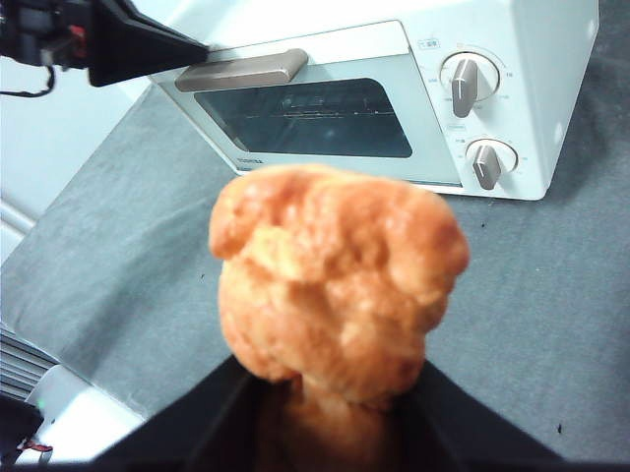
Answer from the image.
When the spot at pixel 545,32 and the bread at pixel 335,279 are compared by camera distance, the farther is the spot at pixel 545,32.
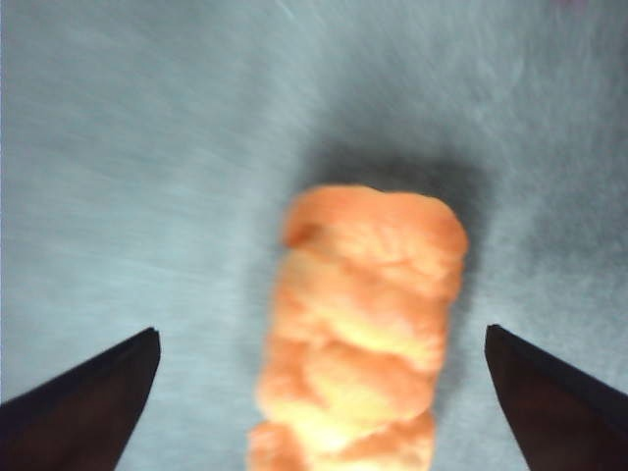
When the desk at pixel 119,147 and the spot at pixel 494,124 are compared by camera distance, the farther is the desk at pixel 119,147.
